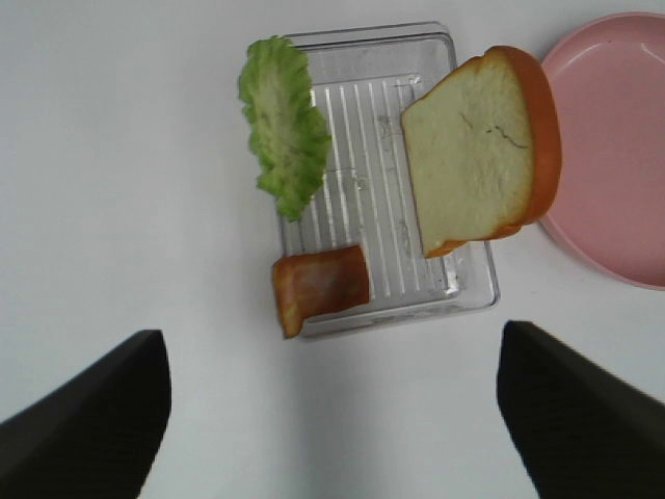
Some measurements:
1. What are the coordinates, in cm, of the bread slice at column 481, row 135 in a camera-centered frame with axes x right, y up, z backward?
8.4, 5.1, -28.8
